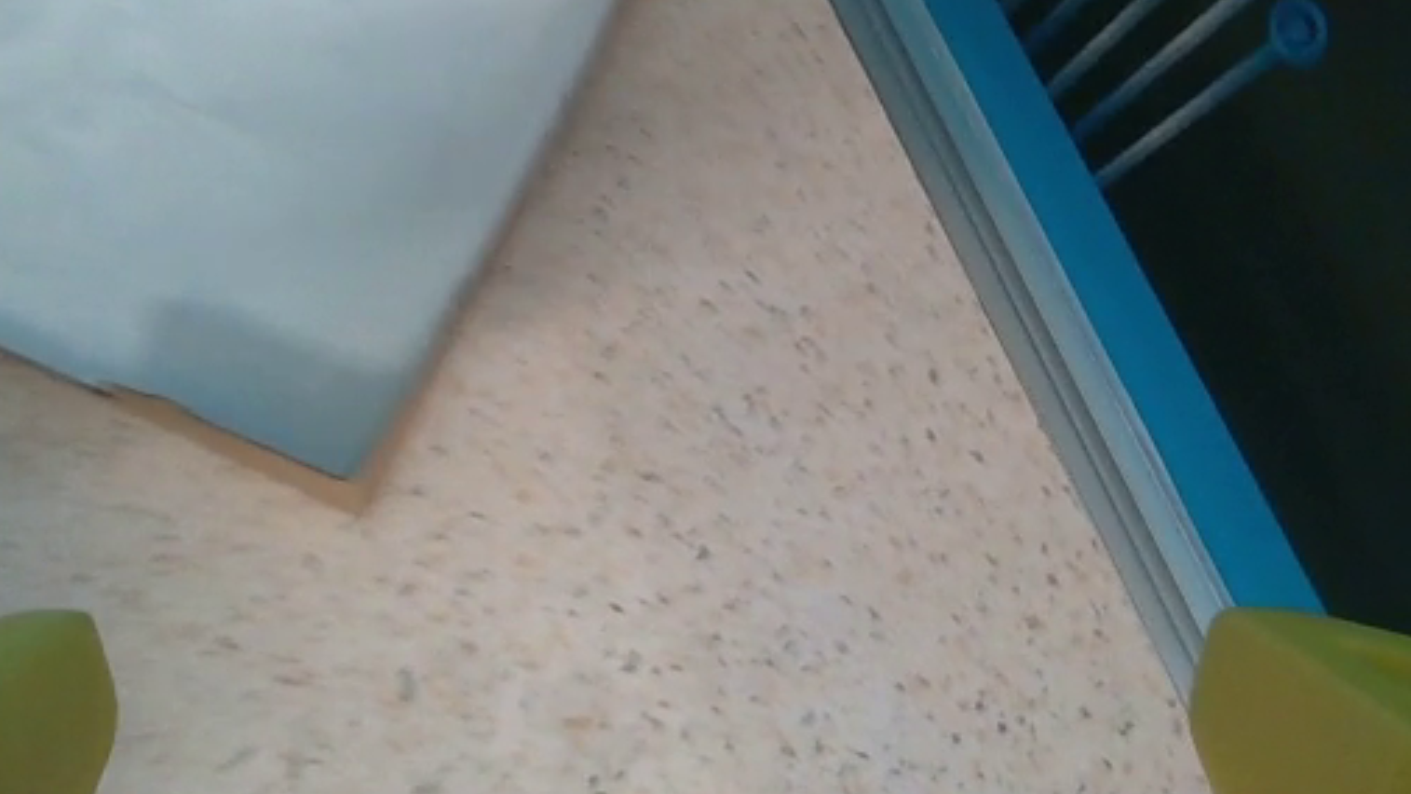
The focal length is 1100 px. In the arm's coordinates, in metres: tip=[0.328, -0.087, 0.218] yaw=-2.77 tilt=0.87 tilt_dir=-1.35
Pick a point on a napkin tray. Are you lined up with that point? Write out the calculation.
Napkin tray: at (185, 54)
Spot straight below the gripper: (506, 706)
Error right in the image ≈ -0.099 m
Error up in the image ≈ 0.172 m
Image right, in the arm's axes = (cos(yaw), sin(yaw)) = (cos(-2.77), sin(-2.77)) = (-0.932, -0.363)
Image up, in the arm's axes = (-sin(yaw), cos(yaw)) = (0.363, -0.932)
Move = error right × image right + error up × image up = -0.099 × (-0.932, -0.363) + 0.172 × (0.363, -0.932) = (0.155, -0.124) m
New position = tip + move = (0.328, -0.087) + (0.155, -0.124) = (0.483, -0.211) m
Length of the move = √(0.155² + (-0.124)²) = 0.198 m
Lined up (within 0.02 m)? 0.198 ≥ 0.02, so no
